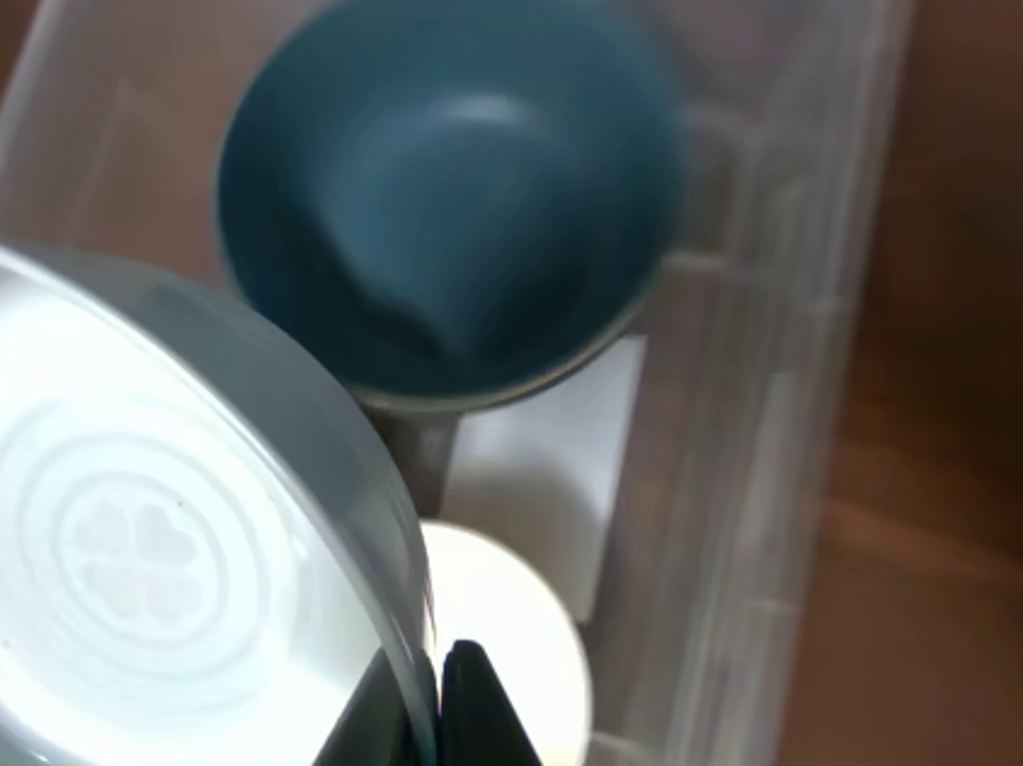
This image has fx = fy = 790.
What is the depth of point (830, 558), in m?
0.315
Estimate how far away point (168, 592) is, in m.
0.128
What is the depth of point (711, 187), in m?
0.353
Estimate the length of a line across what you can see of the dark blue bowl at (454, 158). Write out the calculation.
True span ≈ 16.0 cm
Opposite edges: (219, 197), (679, 197)
Span in pixels = 679 - 219 = 460 px
